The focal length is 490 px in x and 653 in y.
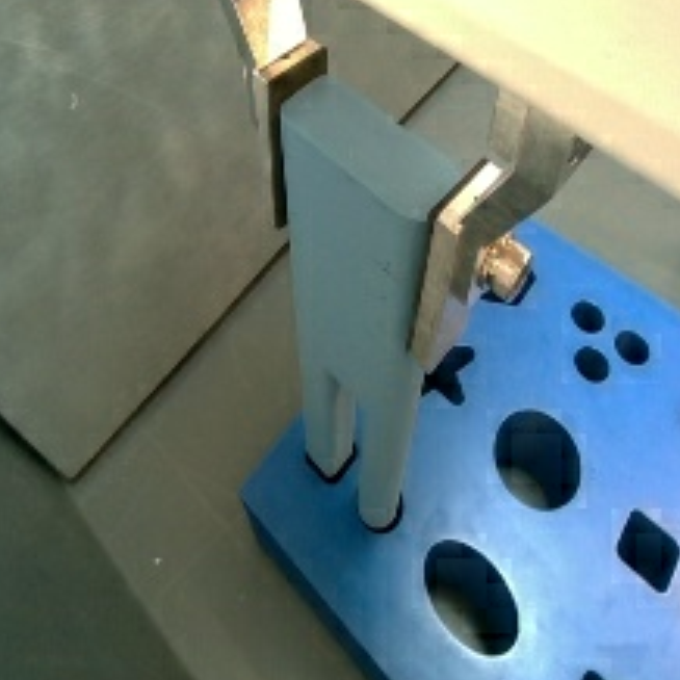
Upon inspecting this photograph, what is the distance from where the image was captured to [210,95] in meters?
0.35

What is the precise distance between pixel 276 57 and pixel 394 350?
6.8 centimetres

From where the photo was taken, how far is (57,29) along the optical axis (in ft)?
0.98

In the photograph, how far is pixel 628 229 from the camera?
39.1 cm

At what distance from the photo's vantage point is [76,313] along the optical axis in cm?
30.1

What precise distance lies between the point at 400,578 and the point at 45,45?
30.9 centimetres

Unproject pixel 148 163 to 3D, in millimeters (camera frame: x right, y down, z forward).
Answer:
(-129, -89, 328)

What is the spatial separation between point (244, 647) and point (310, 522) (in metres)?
0.07

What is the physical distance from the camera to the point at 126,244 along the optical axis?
1.046ft

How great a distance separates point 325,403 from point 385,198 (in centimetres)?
9.2

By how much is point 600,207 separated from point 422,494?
274 mm

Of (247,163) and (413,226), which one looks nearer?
(413,226)

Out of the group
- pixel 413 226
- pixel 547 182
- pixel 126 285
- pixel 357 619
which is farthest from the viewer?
pixel 126 285

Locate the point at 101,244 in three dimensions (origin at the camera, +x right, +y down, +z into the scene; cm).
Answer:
(-15.3, -4.6, 31.0)

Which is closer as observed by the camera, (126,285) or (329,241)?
(329,241)

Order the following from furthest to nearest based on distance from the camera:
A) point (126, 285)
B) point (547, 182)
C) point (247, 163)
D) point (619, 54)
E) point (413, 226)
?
point (247, 163), point (126, 285), point (413, 226), point (547, 182), point (619, 54)

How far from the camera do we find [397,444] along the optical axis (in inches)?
6.85

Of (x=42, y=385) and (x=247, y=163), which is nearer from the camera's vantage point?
(x=42, y=385)

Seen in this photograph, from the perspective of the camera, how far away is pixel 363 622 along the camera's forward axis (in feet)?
0.70

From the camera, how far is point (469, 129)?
463 mm

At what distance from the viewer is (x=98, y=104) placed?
31.1 cm

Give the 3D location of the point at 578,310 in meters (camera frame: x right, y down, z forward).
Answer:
(0.143, -0.013, 0.297)

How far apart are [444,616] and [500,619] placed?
3.2 cm
